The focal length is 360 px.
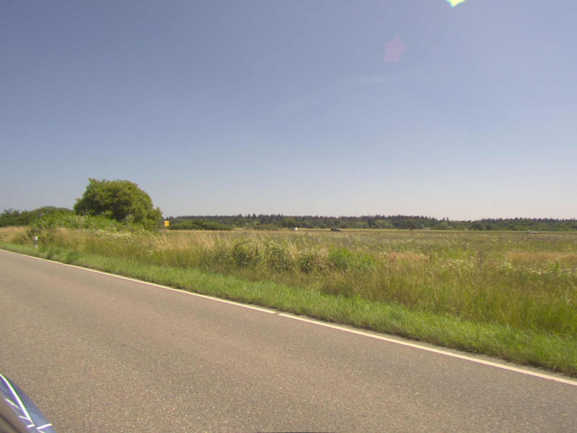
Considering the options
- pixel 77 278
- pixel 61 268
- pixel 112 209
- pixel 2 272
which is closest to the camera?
pixel 77 278

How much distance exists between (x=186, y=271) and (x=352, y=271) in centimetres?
551

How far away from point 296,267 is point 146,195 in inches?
1207

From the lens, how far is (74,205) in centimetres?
3492

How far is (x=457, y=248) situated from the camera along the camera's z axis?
2889 cm

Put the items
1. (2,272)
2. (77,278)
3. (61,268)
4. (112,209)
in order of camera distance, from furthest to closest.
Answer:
(112,209)
(61,268)
(2,272)
(77,278)

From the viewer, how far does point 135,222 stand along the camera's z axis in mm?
34060

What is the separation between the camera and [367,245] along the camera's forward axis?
1089 inches

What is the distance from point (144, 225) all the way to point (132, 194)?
3.00 meters

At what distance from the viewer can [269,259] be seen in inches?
467

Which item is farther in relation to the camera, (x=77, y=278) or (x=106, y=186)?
(x=106, y=186)

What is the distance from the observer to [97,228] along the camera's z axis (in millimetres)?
26456

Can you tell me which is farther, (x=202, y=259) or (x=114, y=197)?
(x=114, y=197)

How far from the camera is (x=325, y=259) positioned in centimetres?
1031

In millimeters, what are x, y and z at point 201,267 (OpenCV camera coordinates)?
(-2885, 1643, 12077)

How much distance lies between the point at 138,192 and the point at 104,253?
809 inches

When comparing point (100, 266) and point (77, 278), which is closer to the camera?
point (77, 278)

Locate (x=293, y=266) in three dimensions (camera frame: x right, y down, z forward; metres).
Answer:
(0.14, 1.42, 10.44)

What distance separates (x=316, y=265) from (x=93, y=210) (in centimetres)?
3085

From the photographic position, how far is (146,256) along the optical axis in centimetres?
1548

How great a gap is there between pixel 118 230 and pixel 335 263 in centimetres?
2335

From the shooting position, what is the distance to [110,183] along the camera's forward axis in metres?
35.0

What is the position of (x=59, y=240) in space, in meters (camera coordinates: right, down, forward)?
(-14.51, 1.50, 23.34)
